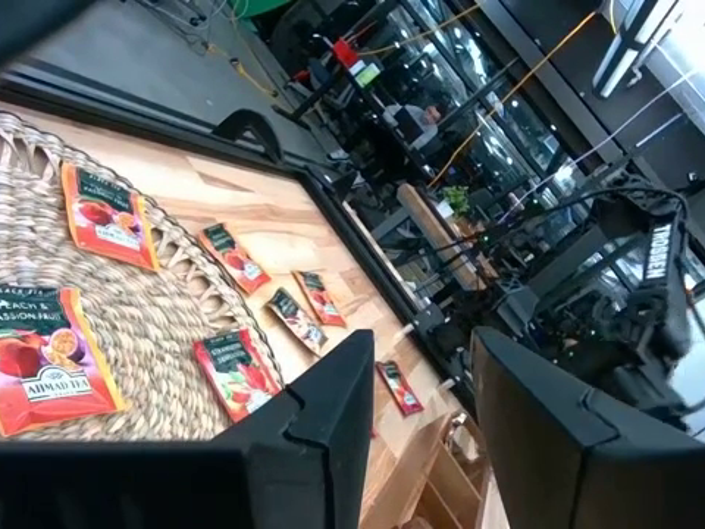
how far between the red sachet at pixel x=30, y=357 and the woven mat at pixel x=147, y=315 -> 92 mm
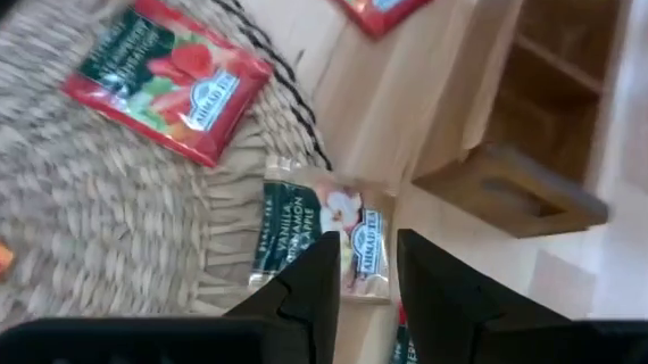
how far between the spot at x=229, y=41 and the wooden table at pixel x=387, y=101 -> 95 mm
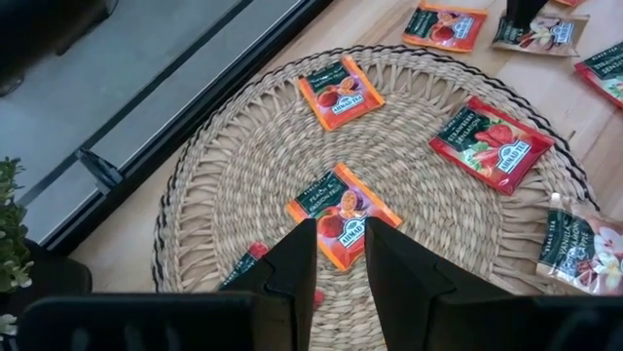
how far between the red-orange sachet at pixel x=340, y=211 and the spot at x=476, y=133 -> 134 mm
